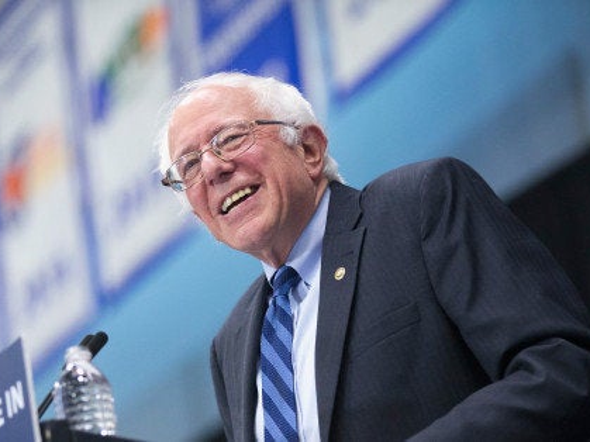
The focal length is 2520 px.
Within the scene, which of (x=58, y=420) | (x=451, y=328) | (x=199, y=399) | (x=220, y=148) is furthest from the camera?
(x=199, y=399)

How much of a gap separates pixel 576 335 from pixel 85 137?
5.31 metres

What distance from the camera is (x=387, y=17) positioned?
23.3 ft

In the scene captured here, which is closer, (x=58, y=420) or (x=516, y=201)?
(x=58, y=420)

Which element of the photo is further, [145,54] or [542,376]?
[145,54]

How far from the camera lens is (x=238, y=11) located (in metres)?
8.10

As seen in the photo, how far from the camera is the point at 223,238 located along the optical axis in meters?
4.82

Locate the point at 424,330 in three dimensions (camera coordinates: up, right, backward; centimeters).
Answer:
(-18, 21, -406)

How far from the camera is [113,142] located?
866 centimetres

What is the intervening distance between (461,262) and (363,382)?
25 centimetres

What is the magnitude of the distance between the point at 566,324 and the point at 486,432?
28 cm

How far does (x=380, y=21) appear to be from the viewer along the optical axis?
23.5 feet

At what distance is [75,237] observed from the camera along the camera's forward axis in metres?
8.80

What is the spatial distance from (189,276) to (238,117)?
309cm

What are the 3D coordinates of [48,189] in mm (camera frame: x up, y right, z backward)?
(115, -891, -9106)

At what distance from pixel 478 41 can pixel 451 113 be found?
20 cm

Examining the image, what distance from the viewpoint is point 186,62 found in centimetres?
836

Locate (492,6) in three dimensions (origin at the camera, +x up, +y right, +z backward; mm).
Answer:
(570, 523, -6695)

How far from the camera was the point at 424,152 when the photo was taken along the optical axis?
682 centimetres

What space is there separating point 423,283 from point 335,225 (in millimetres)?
437

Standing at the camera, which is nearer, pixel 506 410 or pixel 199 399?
pixel 506 410

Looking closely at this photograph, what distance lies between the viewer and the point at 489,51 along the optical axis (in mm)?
6660

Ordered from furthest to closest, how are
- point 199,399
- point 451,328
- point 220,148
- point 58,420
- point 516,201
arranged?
point 199,399 > point 516,201 > point 220,148 > point 451,328 > point 58,420
